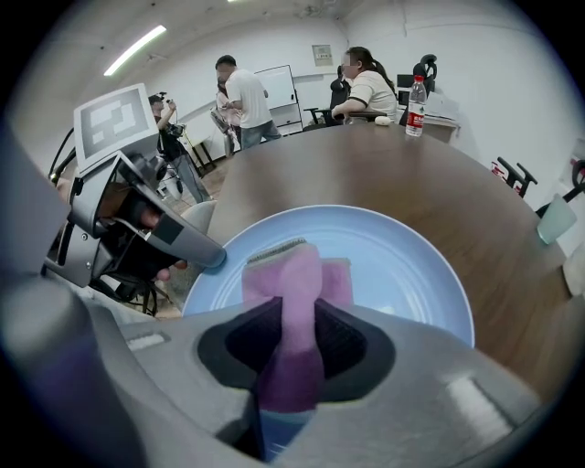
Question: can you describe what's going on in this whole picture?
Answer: a gripper is holding a purple cloth over a light blue plate on a brown table, with another gripper-like device off to the left. in the background there are several people in a white-walled room, one of them holding up a camera. a whiteboard, some black office chairs and a bottle are also around.

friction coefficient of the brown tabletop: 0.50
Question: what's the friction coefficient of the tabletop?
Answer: the tabletop's friction coefficient is 0.50.

Question: How far from the camera would you say the cloth at [291, 283] is in inches? Digits only.
Answer: 4.3

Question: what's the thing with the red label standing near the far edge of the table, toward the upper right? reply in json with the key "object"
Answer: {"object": "plastic bottle"}

Question: From the camera, how far is the spot at pixel [326, 166] in inches? Digits only.
Answer: 11.2

Question: how far the cloth at [291, 283] from the plate at [392, 265]
(in inches) Digits only.
Answer: 4.0

Question: What is the depth value of the plate at [392, 265] in inches? Digits only.
Answer: 4.6

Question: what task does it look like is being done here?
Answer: wiping a plate with a cloth

